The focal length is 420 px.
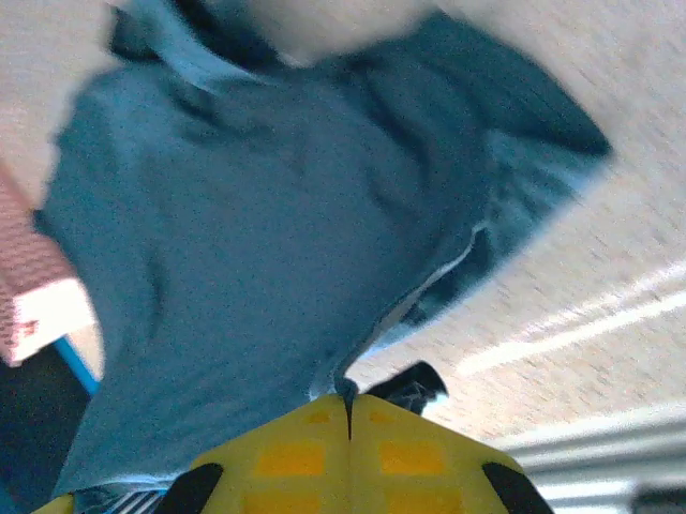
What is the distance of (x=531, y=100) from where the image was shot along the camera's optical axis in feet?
0.676

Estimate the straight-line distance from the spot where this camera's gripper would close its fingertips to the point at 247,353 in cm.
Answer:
23.9

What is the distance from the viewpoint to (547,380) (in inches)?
10.18

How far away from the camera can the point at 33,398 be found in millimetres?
764

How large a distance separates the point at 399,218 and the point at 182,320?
21.5 centimetres

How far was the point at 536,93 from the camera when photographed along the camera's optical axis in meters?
0.204

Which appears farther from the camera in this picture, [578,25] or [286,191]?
[286,191]

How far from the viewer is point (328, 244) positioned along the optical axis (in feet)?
0.892

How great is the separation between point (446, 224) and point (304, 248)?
3.78 inches

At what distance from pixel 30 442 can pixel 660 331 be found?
933 millimetres

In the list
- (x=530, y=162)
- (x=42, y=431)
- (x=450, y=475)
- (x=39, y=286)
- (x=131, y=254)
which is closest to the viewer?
(x=450, y=475)

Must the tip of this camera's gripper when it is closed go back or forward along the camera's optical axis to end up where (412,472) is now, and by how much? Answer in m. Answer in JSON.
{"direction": "back", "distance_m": 0.026}

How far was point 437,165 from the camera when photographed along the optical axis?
0.235 meters

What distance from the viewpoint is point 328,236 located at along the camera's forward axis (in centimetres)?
27.1

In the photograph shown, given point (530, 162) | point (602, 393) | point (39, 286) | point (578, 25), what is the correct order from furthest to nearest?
point (39, 286) > point (602, 393) > point (530, 162) > point (578, 25)

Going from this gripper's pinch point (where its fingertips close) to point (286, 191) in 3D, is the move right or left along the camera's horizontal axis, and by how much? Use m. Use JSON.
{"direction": "left", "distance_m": 0.040}

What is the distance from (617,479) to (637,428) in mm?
43

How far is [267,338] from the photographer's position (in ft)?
1.004

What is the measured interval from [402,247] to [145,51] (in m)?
0.253

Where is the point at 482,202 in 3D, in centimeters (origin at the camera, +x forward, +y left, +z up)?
(23.0, -7.6, 3.2)

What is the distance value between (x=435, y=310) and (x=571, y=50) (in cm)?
15.8

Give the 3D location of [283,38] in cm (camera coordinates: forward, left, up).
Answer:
(27.0, 4.0, 14.5)

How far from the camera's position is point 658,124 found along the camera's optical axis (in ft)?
0.600

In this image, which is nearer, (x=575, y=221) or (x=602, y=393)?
(x=575, y=221)

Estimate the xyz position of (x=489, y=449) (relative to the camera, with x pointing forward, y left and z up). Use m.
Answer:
(0.066, -0.023, -0.030)

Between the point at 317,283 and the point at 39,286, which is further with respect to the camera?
the point at 39,286

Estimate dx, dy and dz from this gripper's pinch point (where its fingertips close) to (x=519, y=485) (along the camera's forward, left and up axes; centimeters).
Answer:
(-3.6, -2.3, 0.4)
